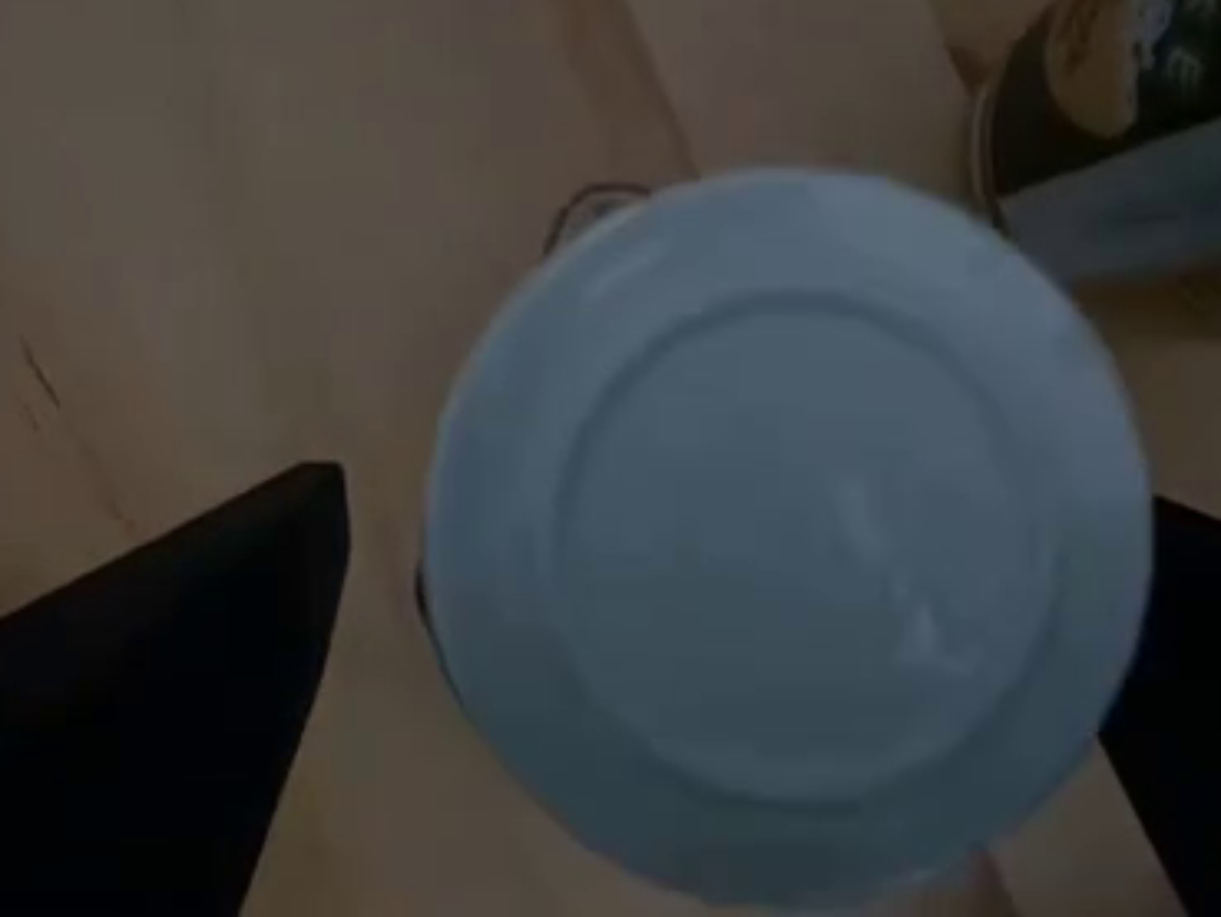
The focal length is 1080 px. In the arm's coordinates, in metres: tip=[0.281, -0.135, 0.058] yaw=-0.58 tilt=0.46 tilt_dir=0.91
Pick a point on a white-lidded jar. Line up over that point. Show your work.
White-lidded jar: at (789, 537)
Spot straight below the gripper: (702, 518)
Offset right in the picture ≈ -0.001 m
Offset up in the picture ≈ 0.002 m
Picture right, in the arm's axes = (cos(yaw), sin(yaw)) = (cos(-0.58), sin(-0.58)) = (0.836, -0.548)
Picture up, in the arm's axes = (-sin(yaw), cos(yaw)) = (0.548, 0.836)
Move = offset right · picture right + offset up · picture up = -0.001 · (0.836, -0.548) + 0.002 · (0.548, 0.836) = (0.000, 0.002) m
Goal = tip + move = (0.281, -0.135) + (0.000, 0.002) = (0.281, -0.133) m
Length of the move = √(0.000² + 0.002²) = 0.002 m
Lined up before the move (within 0.02 m)? 0.002 < 0.02, so yes
